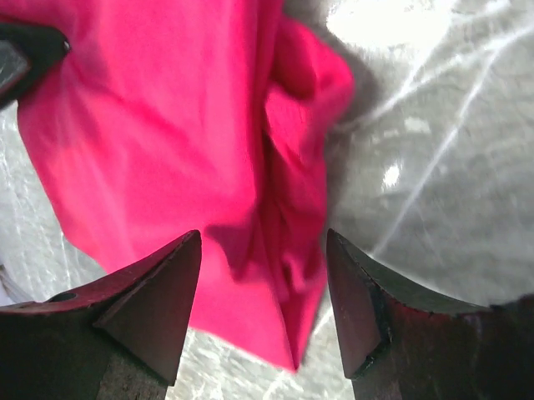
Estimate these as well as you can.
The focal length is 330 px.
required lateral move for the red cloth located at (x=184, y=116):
left
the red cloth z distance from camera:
14.6 centimetres
